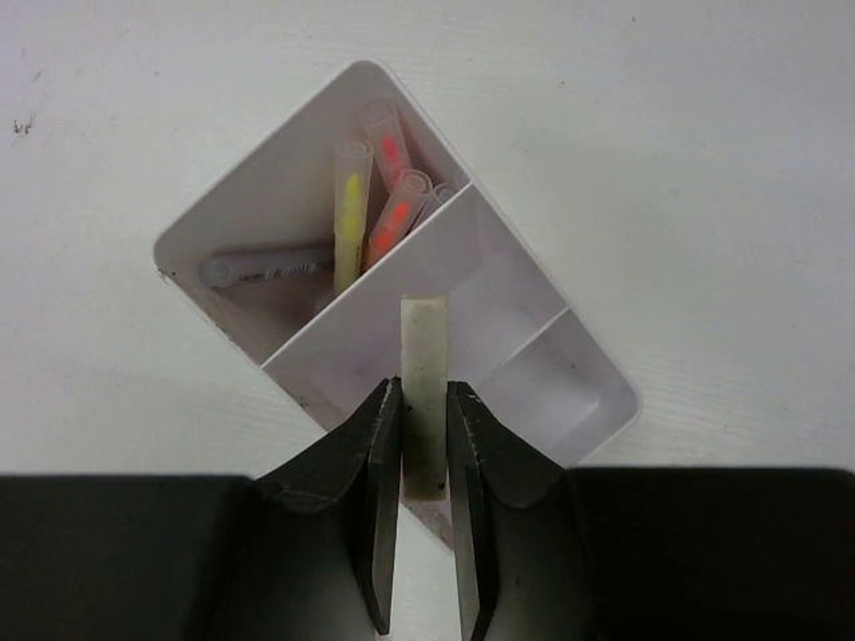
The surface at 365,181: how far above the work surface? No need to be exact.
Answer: approx. 10 cm
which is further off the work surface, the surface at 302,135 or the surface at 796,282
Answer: the surface at 302,135
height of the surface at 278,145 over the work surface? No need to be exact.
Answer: approx. 13 cm
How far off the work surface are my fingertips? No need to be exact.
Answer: approx. 13 cm
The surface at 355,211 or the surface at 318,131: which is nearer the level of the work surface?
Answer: the surface at 355,211
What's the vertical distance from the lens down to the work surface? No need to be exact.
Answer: approx. 28 cm
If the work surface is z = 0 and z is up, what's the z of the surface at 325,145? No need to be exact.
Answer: approx. 11 cm
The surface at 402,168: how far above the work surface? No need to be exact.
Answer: approx. 9 cm
